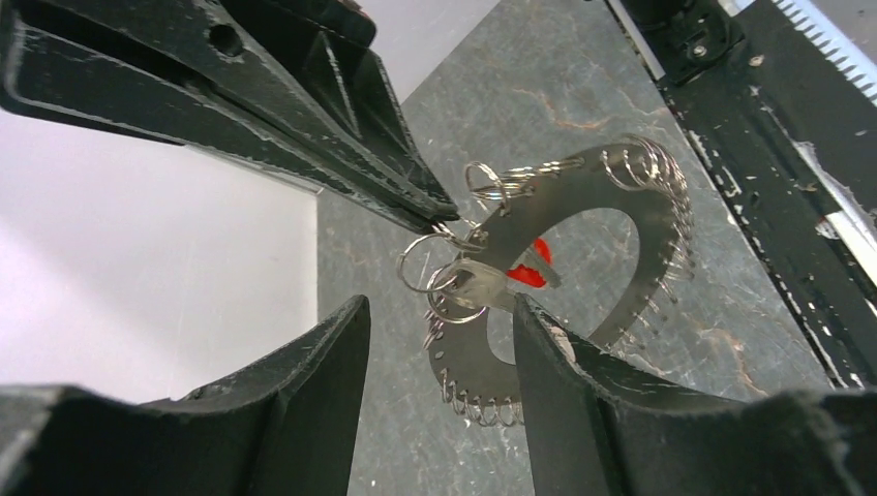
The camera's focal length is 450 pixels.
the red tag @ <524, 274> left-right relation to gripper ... Right.
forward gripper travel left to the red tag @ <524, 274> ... 0.021 m.
